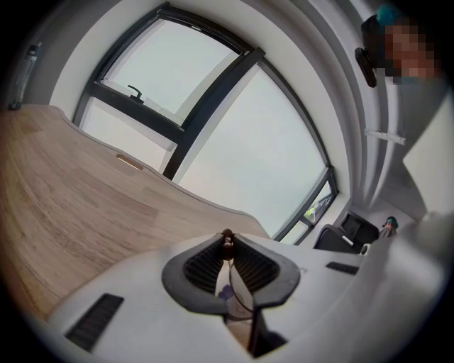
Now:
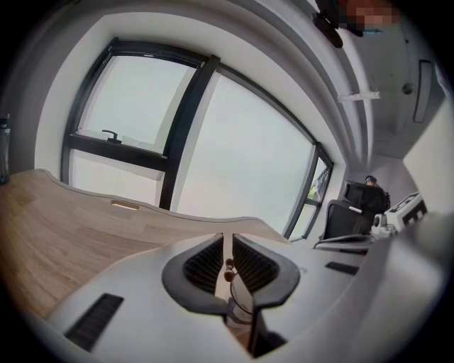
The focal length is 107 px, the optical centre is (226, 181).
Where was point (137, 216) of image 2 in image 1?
[139, 176]
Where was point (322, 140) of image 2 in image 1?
[336, 165]
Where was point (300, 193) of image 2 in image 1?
[298, 208]
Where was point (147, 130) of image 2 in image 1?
[173, 99]
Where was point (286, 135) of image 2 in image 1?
[304, 148]
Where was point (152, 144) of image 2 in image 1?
[173, 114]
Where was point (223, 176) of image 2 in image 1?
[232, 167]
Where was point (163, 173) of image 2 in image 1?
[175, 145]
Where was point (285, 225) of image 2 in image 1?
[273, 235]
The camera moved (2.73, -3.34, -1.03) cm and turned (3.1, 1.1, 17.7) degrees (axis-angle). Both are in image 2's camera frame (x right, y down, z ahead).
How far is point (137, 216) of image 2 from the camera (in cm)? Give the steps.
Match in image 1: (139, 176)
Lens distortion: too large to triangulate
Depth by eye ≈ 29.1 cm
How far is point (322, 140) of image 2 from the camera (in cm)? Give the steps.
Match in image 1: (336, 165)
Lens distortion: too large to triangulate
Depth by eye ≈ 116.8 cm
